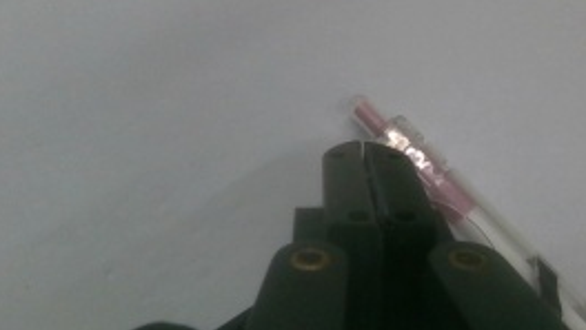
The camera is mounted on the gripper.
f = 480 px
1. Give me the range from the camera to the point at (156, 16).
0.139 metres
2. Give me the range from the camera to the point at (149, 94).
0.128 metres
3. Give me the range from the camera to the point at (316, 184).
0.118 metres
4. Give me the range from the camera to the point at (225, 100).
0.128 metres
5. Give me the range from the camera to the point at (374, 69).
0.132 metres
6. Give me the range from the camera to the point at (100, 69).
0.131 metres
